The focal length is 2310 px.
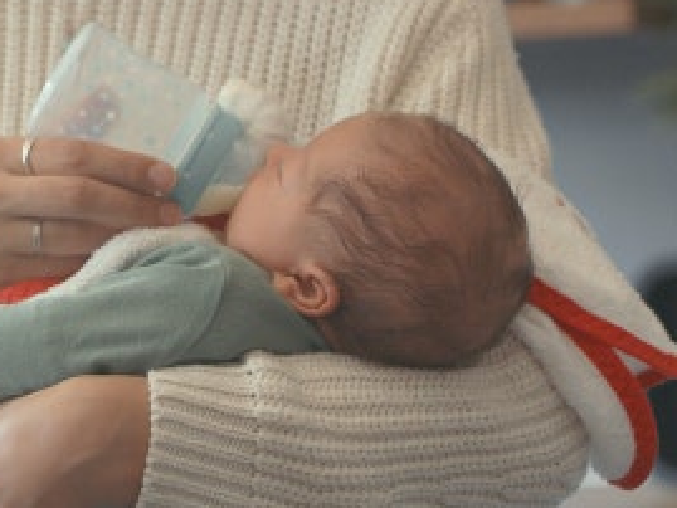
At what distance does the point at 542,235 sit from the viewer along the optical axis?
1245 millimetres

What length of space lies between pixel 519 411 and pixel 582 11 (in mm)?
2541

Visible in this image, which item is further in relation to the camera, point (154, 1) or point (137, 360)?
point (154, 1)

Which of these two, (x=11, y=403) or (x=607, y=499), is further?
(x=607, y=499)

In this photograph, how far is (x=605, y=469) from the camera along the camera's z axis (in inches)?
48.6

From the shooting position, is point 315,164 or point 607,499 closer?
point 315,164

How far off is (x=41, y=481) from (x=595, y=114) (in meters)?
2.92

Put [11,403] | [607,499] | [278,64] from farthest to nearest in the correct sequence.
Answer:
1. [607,499]
2. [278,64]
3. [11,403]

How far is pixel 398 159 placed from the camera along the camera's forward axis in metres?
1.16

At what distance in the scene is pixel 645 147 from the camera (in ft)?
12.6

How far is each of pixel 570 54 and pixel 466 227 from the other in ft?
9.08

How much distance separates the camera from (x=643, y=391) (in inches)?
48.2

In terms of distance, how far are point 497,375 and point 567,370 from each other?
0.14 feet

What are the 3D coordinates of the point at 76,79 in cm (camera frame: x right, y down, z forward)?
(-13, -9, 118)

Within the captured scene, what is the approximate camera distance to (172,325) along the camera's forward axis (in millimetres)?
1089

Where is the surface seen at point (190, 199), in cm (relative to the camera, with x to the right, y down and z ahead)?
(-8, -3, 119)

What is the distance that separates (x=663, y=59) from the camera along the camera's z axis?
12.7ft

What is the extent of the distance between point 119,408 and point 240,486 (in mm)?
69

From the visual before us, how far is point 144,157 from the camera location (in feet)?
3.75

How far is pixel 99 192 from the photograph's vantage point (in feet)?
3.68

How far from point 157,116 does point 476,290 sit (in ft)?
0.62

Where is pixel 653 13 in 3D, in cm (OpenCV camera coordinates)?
(50, -38, 372)

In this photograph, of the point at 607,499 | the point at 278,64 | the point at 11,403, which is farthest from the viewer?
the point at 607,499
